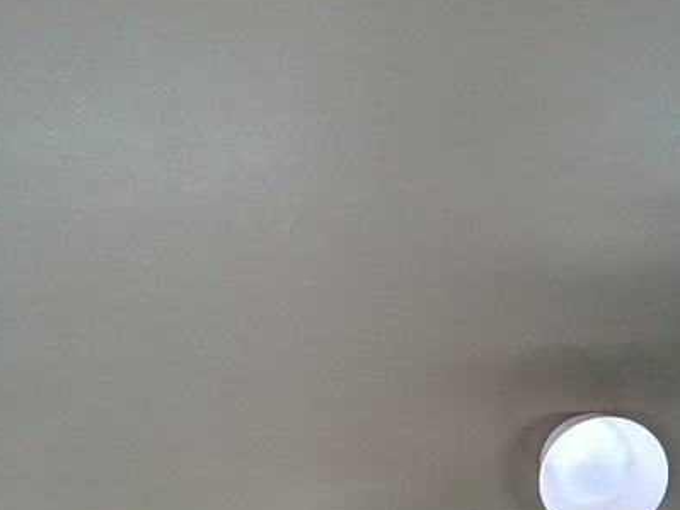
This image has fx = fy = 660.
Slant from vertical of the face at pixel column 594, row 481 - 87 degrees
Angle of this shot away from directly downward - 7 degrees
